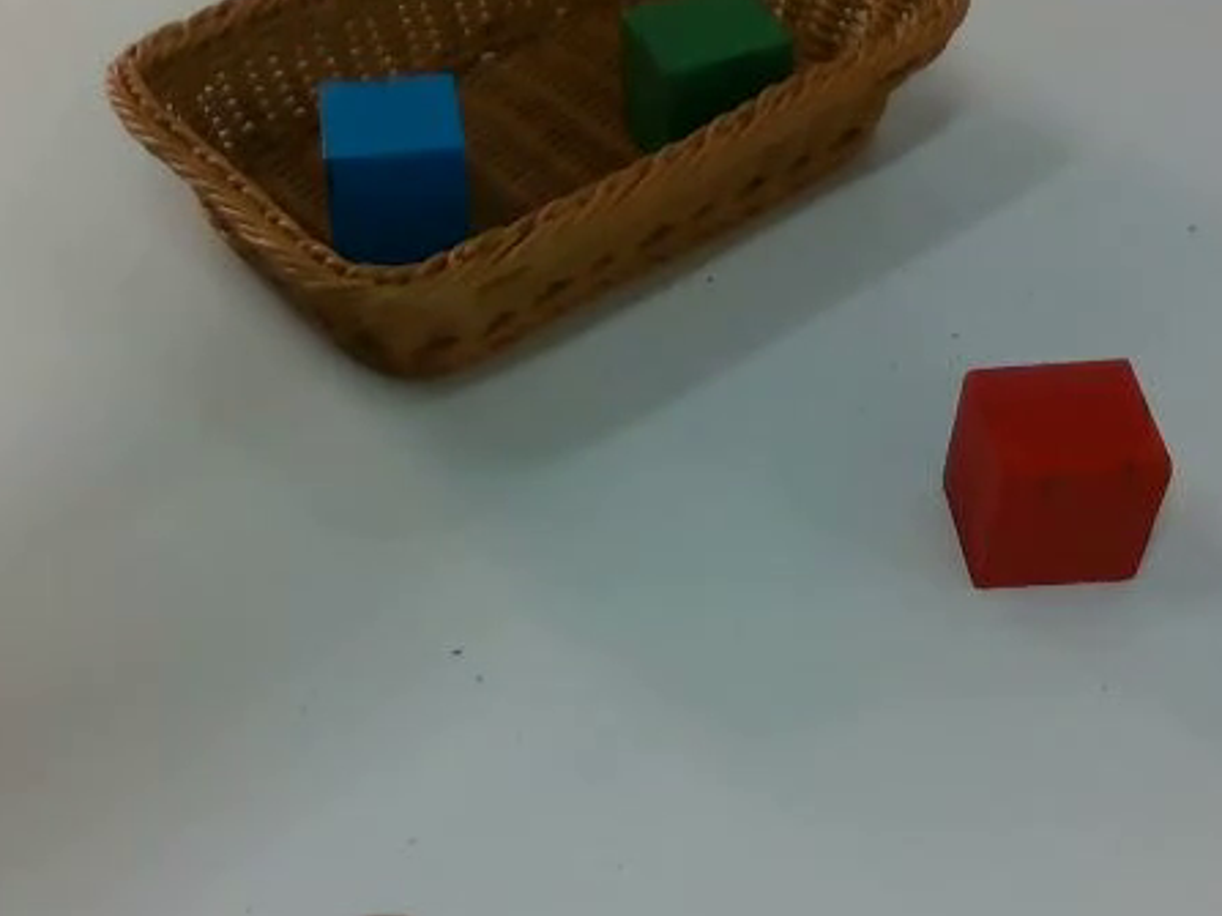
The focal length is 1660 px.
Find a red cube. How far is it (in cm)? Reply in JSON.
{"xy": [1059, 463], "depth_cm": 48.2}
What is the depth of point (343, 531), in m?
0.543
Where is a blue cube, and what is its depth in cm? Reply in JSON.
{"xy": [389, 132], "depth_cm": 58.9}
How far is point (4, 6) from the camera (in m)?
0.770
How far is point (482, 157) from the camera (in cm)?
66.2
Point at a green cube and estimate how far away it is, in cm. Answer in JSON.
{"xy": [701, 50], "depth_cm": 61.6}
